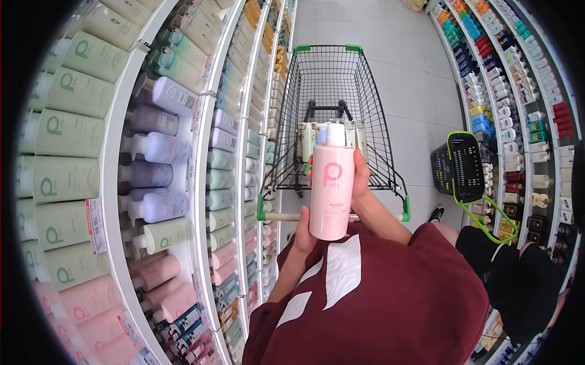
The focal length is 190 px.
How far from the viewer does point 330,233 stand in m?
0.353

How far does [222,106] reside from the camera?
2.088ft

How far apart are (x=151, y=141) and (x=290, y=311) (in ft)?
1.609

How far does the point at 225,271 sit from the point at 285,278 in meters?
0.433

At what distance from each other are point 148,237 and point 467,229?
5.074 feet

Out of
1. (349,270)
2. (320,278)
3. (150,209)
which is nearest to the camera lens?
(349,270)

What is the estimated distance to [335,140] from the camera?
32.2 cm

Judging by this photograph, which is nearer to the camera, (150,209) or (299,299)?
(299,299)

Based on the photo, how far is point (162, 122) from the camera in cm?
43.0

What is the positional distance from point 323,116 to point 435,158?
3.303 feet

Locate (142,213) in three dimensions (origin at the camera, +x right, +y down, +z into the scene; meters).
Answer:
(-0.398, 0.067, 0.337)

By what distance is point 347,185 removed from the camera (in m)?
0.333

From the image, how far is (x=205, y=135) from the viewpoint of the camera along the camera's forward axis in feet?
1.679

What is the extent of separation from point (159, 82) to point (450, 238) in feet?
5.222

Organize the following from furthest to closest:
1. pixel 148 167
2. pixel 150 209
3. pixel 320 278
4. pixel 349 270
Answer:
pixel 148 167
pixel 150 209
pixel 320 278
pixel 349 270

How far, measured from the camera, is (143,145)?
0.330 metres

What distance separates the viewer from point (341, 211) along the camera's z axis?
33.3cm

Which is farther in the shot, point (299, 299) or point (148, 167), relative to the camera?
point (148, 167)

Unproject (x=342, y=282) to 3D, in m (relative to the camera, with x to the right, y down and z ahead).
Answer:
(0.063, 0.147, 0.253)

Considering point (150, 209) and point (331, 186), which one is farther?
point (150, 209)

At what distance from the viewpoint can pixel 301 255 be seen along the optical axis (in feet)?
1.334

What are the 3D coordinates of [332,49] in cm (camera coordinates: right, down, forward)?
(15.9, -71.1, 76.3)

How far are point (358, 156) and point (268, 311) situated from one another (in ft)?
1.161
